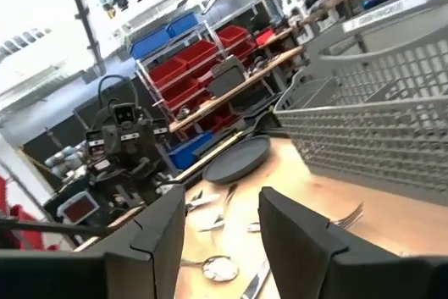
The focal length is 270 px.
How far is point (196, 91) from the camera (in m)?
3.84
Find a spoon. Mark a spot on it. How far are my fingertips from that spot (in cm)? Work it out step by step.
Where the fingertips would meet: pixel (223, 194), depth ~ 10.9 cm
Spoon: pixel (218, 268), depth ~ 39.1 cm
Ahead = object depth - fingertip depth = 39.1 - 10.9 = 28.2 cm
Right of the fingertips ~ 2.1 cm
Down from the fingertips ~ 15.5 cm
Straight-line distance = sqrt(ahead**2 + right**2 + down**2) = sqrt(28.2**2 + 2.1**2 + 15.5**2) = 32.2 cm
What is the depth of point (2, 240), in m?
0.66
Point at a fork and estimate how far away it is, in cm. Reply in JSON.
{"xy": [218, 222], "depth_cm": 50.9}
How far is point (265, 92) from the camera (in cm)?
347.7
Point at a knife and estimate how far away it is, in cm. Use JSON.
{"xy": [252, 286], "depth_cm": 32.8}
